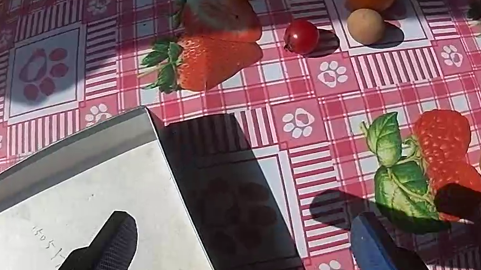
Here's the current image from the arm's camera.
If the robot picked up the white tray at (15, 226), which horizontal direction would it need to carry it to reach the cherry tomato at (301, 34)?
1. right
2. left
Answer: 1.
Is the cherry tomato at (301, 34) too wide to fit in a gripper that opens to 10 mm?
1. Yes
2. No
Answer: 1.
Should the cherry tomato at (301, 34) go down or up in the frame in order to reach the white tray at (15, 226)?
1. down
2. up
Answer: 1.
